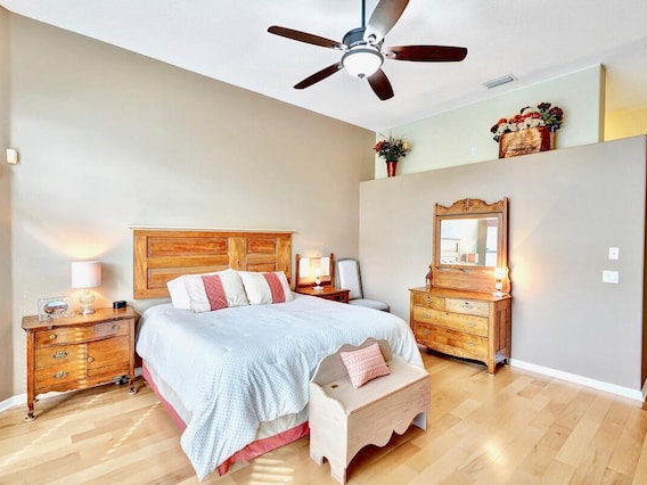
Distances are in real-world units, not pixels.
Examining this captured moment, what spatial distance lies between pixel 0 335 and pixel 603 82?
6.10 meters

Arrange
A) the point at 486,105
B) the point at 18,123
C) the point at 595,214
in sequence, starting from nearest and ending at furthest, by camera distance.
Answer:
the point at 18,123 < the point at 595,214 < the point at 486,105

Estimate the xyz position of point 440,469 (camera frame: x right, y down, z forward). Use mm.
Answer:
(719, 1407, 2091)

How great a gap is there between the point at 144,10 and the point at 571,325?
4863mm

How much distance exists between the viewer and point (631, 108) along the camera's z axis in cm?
447

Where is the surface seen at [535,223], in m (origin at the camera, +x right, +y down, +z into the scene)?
(2.30, -0.20, 3.71)

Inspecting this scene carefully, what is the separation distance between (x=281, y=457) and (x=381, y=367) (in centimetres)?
88

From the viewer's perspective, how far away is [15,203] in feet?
8.99

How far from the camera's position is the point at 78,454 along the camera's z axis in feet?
7.01

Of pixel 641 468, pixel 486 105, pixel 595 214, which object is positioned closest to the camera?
pixel 641 468

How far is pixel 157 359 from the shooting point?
2.64 metres

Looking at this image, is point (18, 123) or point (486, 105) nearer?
point (18, 123)

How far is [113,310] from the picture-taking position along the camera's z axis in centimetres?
310

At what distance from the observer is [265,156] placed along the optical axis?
14.4 ft

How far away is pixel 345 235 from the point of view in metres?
5.41

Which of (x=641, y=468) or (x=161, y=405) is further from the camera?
(x=161, y=405)

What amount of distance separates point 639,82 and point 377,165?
10.7 feet

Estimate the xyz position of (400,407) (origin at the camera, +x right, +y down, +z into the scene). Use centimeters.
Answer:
(50, 109, 223)

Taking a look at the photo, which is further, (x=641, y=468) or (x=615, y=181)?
(x=615, y=181)

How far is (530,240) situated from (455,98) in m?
2.00

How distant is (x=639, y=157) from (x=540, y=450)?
8.77 ft

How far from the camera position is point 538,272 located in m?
3.70

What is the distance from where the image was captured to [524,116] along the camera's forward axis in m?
3.80
